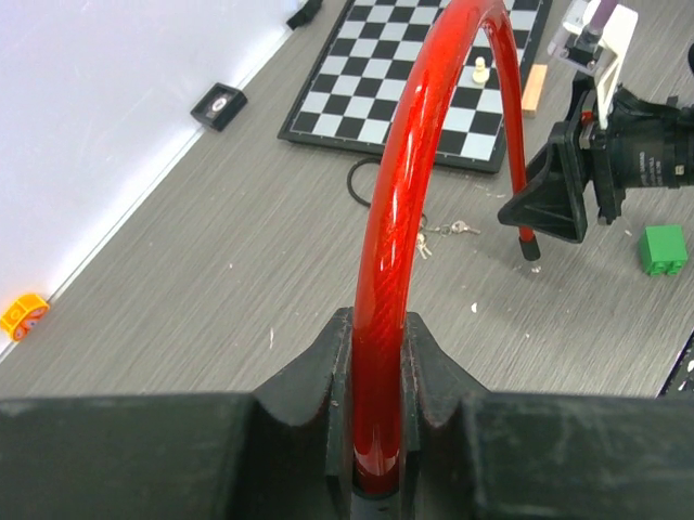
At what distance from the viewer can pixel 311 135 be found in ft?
2.154

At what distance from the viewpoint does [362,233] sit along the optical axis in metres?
0.590

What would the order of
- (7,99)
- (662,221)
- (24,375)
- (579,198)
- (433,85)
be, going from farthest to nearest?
(24,375) > (7,99) > (662,221) > (579,198) > (433,85)

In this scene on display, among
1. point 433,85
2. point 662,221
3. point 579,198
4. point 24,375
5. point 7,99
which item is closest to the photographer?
point 433,85

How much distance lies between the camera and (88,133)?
66.5 cm

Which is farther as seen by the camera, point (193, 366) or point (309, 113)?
point (309, 113)

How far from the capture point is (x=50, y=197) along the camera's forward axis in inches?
26.32

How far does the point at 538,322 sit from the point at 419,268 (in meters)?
0.146

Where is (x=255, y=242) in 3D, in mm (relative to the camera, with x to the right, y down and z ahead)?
(-121, -24, 638)

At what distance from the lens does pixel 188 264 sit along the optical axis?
0.659 metres

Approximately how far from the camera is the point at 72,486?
0.105ft

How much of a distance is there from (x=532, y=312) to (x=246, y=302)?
0.344 meters

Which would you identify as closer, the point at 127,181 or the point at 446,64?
the point at 446,64

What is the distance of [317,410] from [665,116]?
0.337 metres

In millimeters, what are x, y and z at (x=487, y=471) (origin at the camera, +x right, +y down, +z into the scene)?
(10, 15, 33)

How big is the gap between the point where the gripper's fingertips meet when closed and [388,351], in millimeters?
33

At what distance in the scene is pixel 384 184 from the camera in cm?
11.2

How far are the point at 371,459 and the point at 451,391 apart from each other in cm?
4.6

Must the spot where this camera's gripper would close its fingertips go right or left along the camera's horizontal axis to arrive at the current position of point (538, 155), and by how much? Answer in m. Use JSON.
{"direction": "right", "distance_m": 0.162}

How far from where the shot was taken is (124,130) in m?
0.699

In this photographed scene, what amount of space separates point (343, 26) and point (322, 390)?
0.756m

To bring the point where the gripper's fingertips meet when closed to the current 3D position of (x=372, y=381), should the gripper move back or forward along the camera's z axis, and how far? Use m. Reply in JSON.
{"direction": "back", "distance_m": 0.033}

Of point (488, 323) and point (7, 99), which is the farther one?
point (7, 99)

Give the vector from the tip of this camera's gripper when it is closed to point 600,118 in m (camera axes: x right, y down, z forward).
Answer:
(0.161, -0.114, 0.152)

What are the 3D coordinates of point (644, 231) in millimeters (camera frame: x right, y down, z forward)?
(306, -30, 456)

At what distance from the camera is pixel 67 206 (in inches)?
27.22

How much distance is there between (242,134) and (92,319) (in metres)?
0.339
